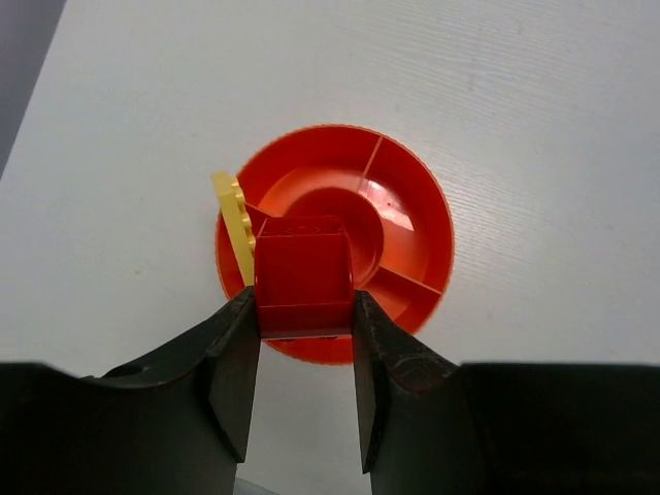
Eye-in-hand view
Which is closer to the camera if you compare point x=449, y=198 and point x=143, y=400?
[1] point x=449, y=198 [2] point x=143, y=400
Answer: 2
Tell me how far it is between point x=62, y=436 and point x=334, y=153.
[1] 6.6 centimetres [2] 13.4 centimetres [3] 27.1 centimetres [4] 54.8 centimetres
Answer: 3
distance from camera to point x=441, y=137?
[1] 48.5 centimetres [2] 34.1 centimetres
Answer: 2
Could you work out the distance between point x=355, y=57 and point x=316, y=436?
[1] 32.7 centimetres [2] 70.0 centimetres [3] 15.3 centimetres
Answer: 1
